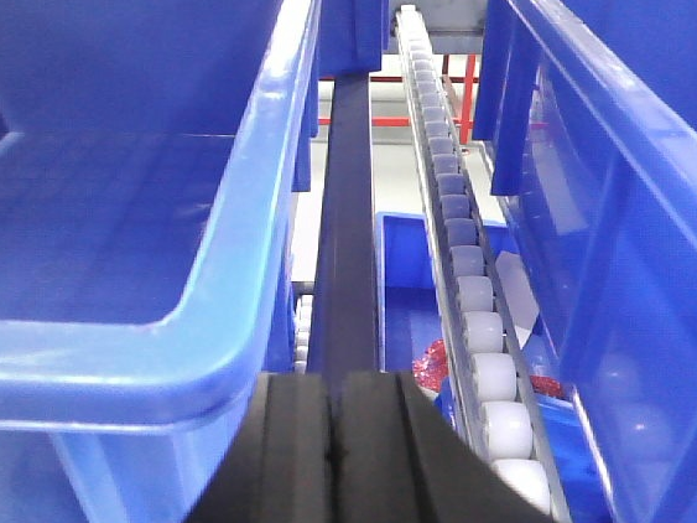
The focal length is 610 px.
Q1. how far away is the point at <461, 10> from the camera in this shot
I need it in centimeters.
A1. 104.7

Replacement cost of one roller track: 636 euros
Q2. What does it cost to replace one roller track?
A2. Replacing one roller track costs 636 euros.

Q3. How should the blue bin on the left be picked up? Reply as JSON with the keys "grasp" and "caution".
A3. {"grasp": "hold it firmly by the rim on opposite sides and keep it level", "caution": "lift it clear of the neighbouring rack parts before moving it sideways"}

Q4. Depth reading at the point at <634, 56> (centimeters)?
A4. 54.1

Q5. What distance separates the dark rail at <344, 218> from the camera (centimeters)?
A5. 45.5

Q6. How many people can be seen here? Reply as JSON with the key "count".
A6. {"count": 0}

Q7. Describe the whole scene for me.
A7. The view looks along a rack holding blue plastic bins, with a dark bar and a metal track of pale rollers running away from the camera between them. Something red is partly visible in a blue bin lower down. The dark, blurry gripper shows at the bottom edge.

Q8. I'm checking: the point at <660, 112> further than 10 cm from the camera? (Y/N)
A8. Y

